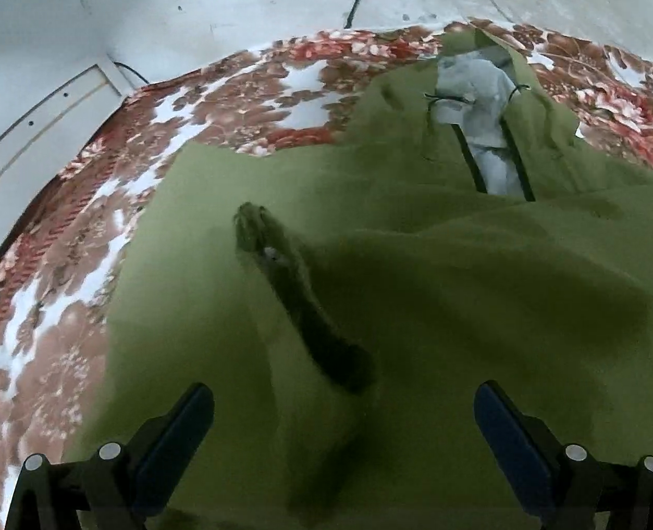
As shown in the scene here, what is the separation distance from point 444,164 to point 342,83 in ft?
1.09

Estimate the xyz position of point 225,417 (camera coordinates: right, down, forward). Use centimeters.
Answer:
(-5.5, 7.9, 15.1)

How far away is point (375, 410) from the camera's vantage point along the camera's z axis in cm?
14.2

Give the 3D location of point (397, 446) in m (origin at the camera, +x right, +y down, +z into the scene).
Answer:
(0.032, 0.083, 0.129)

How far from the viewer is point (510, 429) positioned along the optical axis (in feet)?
0.23

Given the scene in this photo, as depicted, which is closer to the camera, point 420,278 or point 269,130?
point 420,278

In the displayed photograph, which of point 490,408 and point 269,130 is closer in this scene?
point 490,408

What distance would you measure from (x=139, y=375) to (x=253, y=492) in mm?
106

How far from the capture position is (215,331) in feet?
0.60

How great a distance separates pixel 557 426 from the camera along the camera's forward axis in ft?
0.37

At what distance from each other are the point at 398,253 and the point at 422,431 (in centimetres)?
9.5

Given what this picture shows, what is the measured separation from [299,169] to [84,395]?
26.9 centimetres

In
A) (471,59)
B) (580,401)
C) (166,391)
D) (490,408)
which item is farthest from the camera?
(471,59)

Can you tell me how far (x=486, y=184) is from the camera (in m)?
0.23

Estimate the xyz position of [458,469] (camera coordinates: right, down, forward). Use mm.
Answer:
(59, 91, 114)

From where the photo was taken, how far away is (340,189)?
0.25 meters

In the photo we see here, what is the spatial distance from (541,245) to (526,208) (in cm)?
5.8

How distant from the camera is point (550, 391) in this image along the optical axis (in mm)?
125

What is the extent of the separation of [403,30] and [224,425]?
2.565 feet

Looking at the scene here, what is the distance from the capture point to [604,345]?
0.418 feet

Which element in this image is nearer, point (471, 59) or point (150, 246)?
point (150, 246)

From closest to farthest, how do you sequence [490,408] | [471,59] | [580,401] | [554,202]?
[490,408] → [580,401] → [554,202] → [471,59]

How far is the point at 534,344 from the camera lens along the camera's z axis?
14.1 centimetres
